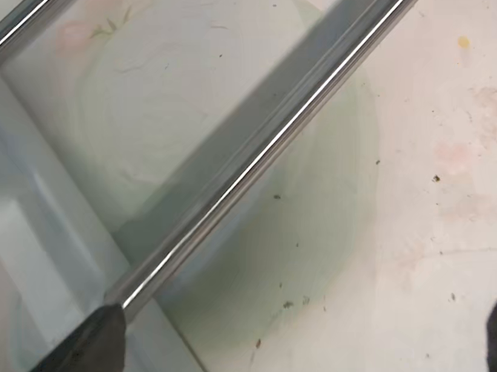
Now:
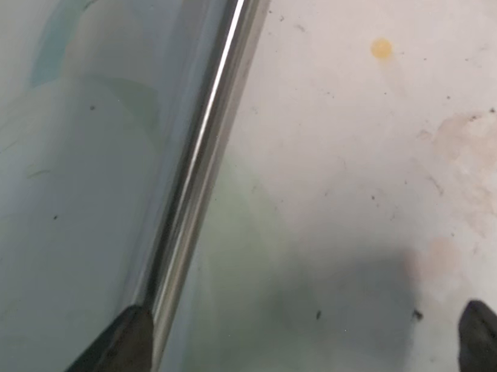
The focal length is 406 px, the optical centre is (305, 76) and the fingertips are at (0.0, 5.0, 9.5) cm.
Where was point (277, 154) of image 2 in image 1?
[385, 71]
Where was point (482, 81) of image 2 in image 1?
out of view
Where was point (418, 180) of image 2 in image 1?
[460, 111]
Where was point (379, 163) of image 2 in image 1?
[442, 95]
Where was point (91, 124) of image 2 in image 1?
[270, 14]
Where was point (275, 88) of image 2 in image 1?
[397, 39]
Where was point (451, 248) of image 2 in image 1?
[467, 149]
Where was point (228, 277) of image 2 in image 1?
[328, 125]
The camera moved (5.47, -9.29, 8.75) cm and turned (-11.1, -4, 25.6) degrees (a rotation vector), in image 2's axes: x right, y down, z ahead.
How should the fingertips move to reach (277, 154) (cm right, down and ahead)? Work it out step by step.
Match in image 1: (385, 71)
Lens distortion: small
Corrected for the turn = (385, 71) rotated by (11.1, 4, -25.6) degrees = (389, -50)
Disparity in y = -50 - 154 = -204 px
Pixels from centre = -50 - 76 = -126 px
Depth = (focal length · move down - pixels from centre · move ahead) / disparity = (406 · (-9.29) - (-126) · 8.75) / (-204) = (-3771.74 - (-1102.5)) / (-204) = -2669.24 / (-204) = 13.1 cm
Right of the camera ≈ -0.9 cm
Down from the camera ≈ 2.3 cm
Offset = (right, down, depth) - fingertips = (-0.9, 2.3, 13.1) - (0.0, 5.0, 9.5) = (-0.9, -2.7, 3.6) cm
Is that point where the fingertips would close? no
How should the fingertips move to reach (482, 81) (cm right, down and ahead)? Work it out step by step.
Match in image 1: out of view, so can't triangulate
Depth by eye ≈ 11.6 cm
Right of the camera = (x - centre x) · depth / focal length = (482 - 305) · 11.6 / 406 = 5.1 cm
Down from the camera = (y - centre y) · depth / focal length = (81 - 76) · 11.6 / 406 = 0.1 cm
Offset = (right, down, depth) - fingertips = (5.1, 0.1, 11.6) - (0.0, 5.0, 9.5) = (5.1, -4.9, 2.1) cm
Is that point where the fingertips would close? no
